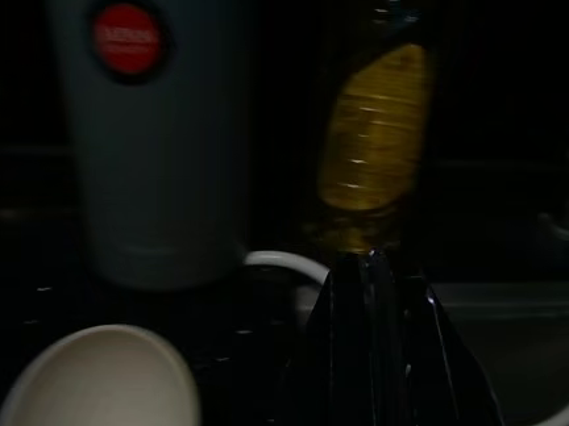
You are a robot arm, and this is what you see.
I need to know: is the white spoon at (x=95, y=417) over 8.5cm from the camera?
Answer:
Yes.
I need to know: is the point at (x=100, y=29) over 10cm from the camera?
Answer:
Yes.
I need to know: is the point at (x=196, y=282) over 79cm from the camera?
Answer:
No.
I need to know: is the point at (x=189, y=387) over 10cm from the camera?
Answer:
Yes.
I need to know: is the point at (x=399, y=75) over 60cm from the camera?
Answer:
No.
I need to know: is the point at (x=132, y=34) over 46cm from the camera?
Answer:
No.
